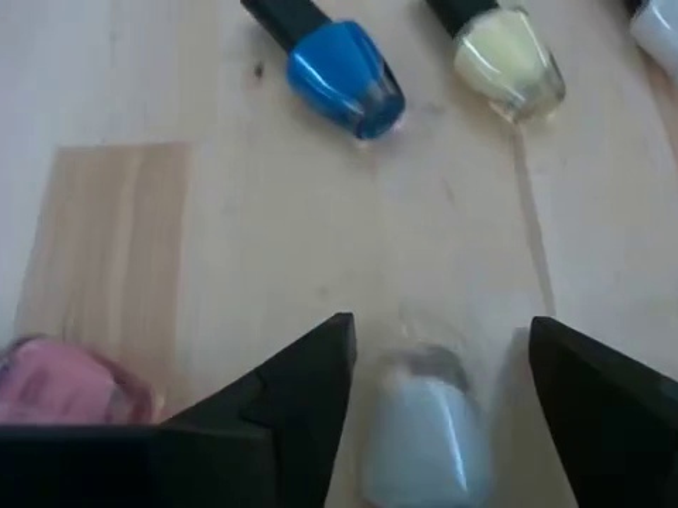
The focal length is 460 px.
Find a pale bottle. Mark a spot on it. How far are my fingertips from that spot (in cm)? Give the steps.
Where the fingertips would meet: at (443, 334), depth ≈ 10.9 cm
Pale bottle: at (427, 415), depth ≈ 10.1 cm
Forward = object depth − fingertip depth = 10.1 − 10.9 = -0.8 cm
Right of the fingertips ≈ -0.4 cm
Down from the fingertips ≈ 1.7 cm
Straight-line distance = √(forward² + right² + down²) = √((-0.8)² + (-0.4)² + 1.7²) = 1.9 cm
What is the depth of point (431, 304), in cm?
11.7
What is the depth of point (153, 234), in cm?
12.3
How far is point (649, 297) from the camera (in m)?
0.12
